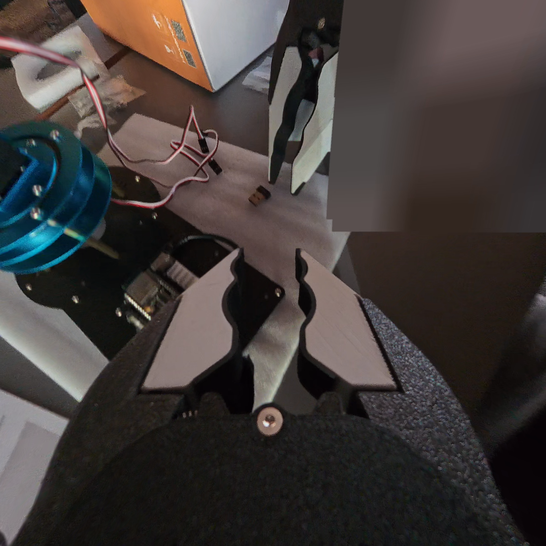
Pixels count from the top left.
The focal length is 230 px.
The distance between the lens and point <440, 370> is 16.5 centimetres.
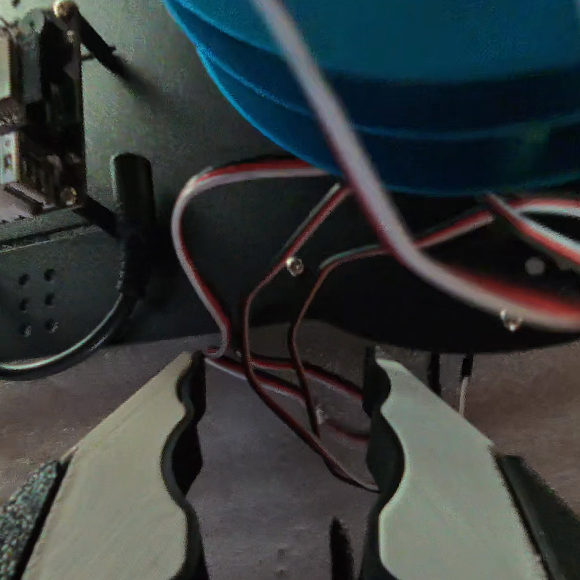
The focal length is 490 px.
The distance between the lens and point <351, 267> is 13.6 centimetres.
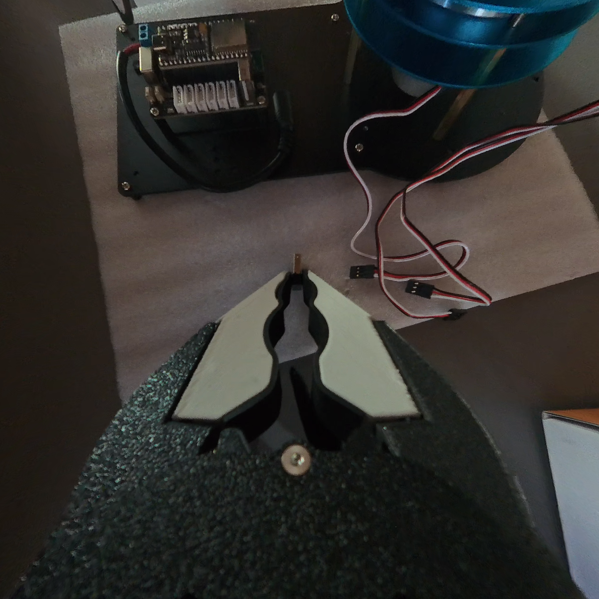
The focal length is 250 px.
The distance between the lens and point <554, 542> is 13.4 centimetres.
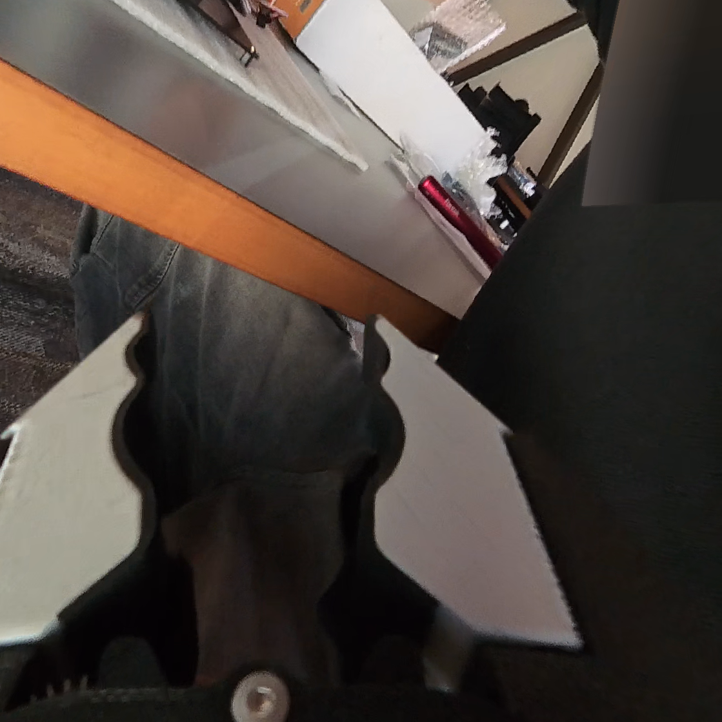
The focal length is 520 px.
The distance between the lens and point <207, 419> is 32.4 centimetres.
